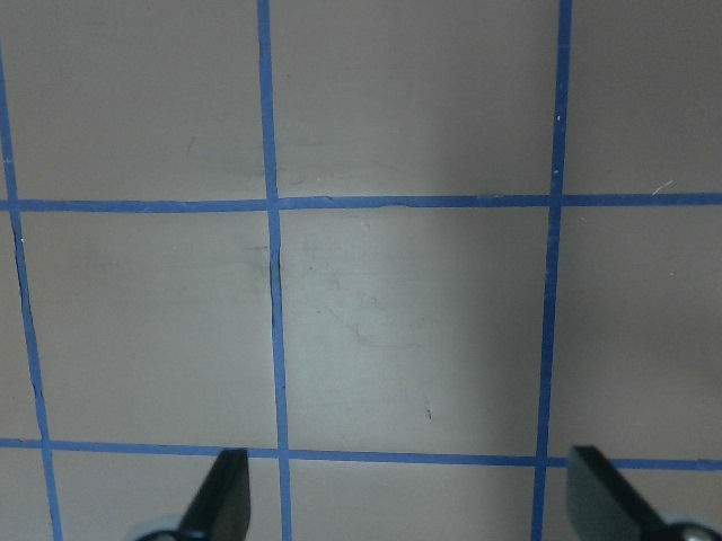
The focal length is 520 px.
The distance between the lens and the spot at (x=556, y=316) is 454 mm.
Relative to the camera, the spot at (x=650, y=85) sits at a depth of 414 mm.
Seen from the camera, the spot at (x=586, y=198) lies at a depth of 434 mm.
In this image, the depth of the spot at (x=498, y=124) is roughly 429 mm.
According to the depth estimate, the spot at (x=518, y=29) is 415 mm from the camera.
